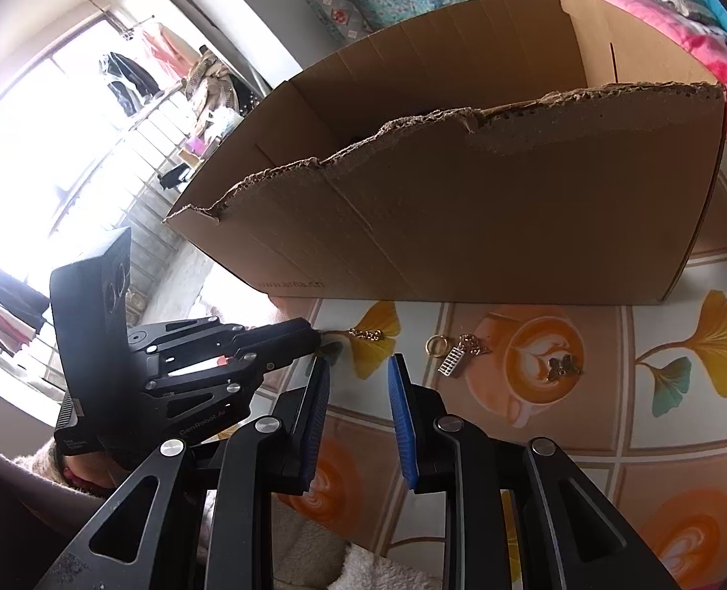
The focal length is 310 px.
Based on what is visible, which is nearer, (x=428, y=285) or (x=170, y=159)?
(x=428, y=285)

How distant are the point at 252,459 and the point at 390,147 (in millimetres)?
93

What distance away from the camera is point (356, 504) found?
0.13 m

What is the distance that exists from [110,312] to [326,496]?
14.6 centimetres

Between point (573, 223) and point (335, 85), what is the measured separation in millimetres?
291

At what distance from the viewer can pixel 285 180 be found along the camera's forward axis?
0.367ft

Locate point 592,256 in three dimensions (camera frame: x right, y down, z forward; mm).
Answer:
(88, -15, 94)

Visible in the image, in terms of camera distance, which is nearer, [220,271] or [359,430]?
[359,430]

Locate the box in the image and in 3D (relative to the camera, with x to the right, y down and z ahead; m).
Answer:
(476, 212), at (0.039, -0.028, 0.099)

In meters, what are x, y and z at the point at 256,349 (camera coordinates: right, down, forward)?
(-0.062, 0.032, 0.172)

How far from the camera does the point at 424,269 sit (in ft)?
0.48

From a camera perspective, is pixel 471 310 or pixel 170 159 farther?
pixel 170 159

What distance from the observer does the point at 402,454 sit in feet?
0.27

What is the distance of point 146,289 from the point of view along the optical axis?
2.02 metres

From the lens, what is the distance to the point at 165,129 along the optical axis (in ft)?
6.35

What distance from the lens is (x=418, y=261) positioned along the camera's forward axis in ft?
0.46

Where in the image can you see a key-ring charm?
(453, 355)

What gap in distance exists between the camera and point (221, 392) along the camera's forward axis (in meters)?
0.14

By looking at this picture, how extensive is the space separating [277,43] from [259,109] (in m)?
1.63
